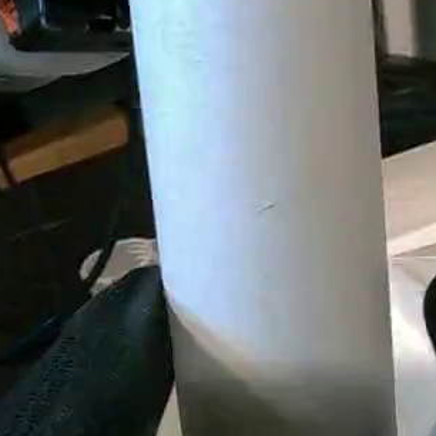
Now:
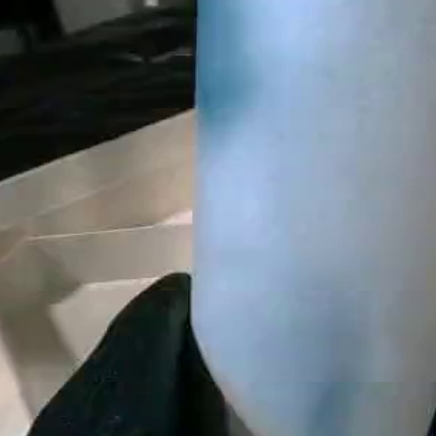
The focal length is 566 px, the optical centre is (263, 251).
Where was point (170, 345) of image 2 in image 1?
on the gripper
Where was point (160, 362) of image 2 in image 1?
on the gripper
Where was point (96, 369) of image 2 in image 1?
on the gripper
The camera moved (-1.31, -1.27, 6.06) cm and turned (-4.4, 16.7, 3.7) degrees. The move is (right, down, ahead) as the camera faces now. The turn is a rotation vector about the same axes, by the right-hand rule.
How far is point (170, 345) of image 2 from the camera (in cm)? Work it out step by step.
In image 1: it moves with the camera, so can't triangulate
Estimated depth ≈ 7.8 cm
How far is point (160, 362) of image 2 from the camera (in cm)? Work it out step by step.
In image 1: it moves with the camera, so can't triangulate
Estimated depth ≈ 7.5 cm
